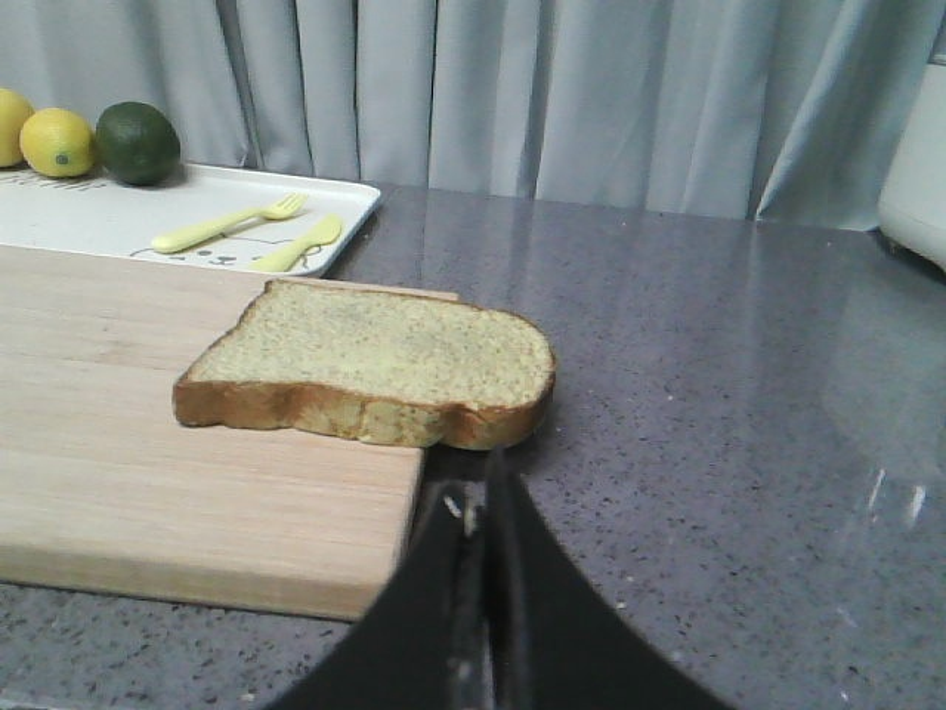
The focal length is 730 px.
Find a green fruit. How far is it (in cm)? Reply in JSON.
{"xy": [136, 141], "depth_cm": 60.7}
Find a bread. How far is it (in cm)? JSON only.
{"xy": [392, 369], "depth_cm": 29.2}
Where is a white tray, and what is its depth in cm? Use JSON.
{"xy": [86, 215], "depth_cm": 54.6}
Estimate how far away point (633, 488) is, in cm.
29.1
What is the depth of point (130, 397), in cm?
29.0
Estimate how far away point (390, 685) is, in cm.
6.4
